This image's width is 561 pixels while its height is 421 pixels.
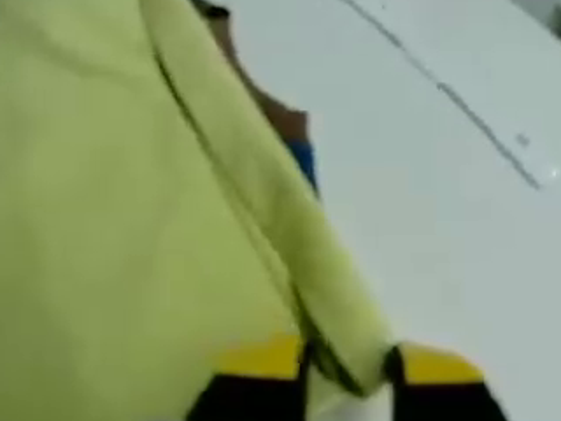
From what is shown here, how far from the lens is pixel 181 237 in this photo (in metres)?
0.139

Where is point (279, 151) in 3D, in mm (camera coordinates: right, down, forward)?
(-1, -25, 160)

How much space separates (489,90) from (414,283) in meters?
0.241

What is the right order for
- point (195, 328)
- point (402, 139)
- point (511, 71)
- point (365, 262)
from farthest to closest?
point (511, 71)
point (402, 139)
point (365, 262)
point (195, 328)

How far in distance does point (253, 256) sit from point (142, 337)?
0.053 m

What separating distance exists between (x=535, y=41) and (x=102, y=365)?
0.717 metres

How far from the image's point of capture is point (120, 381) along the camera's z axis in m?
0.104

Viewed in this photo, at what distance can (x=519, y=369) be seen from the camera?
14.0cm

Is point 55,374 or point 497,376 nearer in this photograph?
point 55,374

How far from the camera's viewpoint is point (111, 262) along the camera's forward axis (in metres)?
0.126

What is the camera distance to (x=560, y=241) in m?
0.200

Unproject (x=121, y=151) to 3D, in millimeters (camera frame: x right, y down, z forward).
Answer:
(-72, -24, 153)

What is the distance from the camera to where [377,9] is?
1.080ft

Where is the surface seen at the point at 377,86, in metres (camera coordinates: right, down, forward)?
(0.067, -0.087, 0.241)

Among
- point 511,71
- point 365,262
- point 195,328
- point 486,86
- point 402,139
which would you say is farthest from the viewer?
point 511,71

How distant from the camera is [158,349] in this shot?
114 millimetres

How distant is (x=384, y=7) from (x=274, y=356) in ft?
1.207

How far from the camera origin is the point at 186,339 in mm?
119

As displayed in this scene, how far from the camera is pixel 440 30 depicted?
0.348 m

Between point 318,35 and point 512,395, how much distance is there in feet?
0.895

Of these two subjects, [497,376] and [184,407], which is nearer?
[184,407]

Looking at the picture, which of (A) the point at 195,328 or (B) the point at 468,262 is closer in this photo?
(A) the point at 195,328

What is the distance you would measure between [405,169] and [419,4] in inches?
12.26
